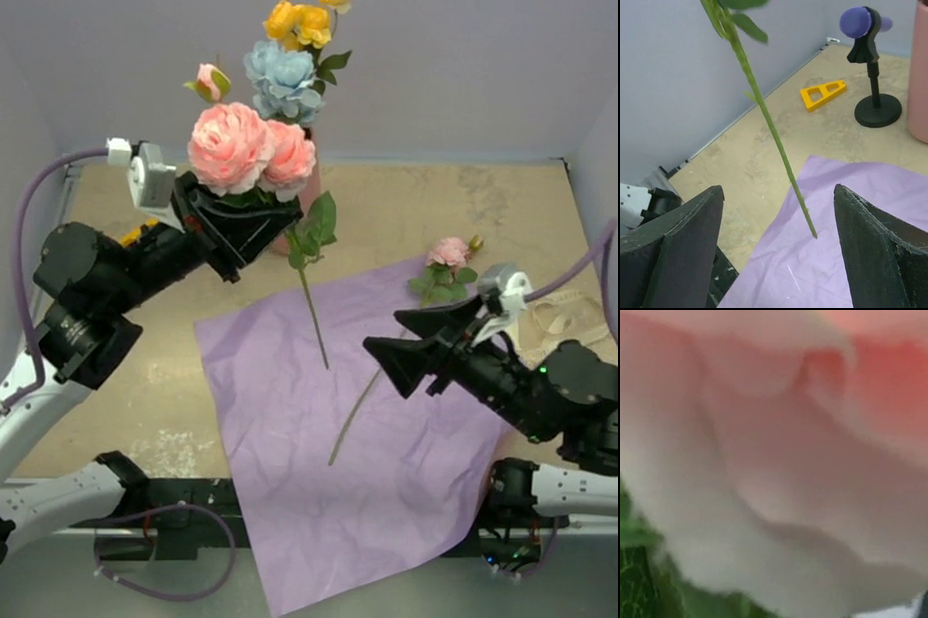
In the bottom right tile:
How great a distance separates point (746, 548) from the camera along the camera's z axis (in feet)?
0.203

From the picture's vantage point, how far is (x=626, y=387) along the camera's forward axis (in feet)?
0.194

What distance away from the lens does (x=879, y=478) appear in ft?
0.195

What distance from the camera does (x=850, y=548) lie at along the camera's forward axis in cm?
6.0

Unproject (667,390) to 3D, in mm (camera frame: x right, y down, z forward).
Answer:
(-9, -6, 59)

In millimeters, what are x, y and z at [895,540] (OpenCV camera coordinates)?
(10, 7, 60)

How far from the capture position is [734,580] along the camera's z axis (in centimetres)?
6.3

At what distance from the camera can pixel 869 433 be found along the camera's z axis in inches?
2.30

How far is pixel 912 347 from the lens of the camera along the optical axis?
0.185ft

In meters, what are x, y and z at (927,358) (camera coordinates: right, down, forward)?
(0.012, -0.008, 0.056)

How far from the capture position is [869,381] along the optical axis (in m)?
0.057

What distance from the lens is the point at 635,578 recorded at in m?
0.093
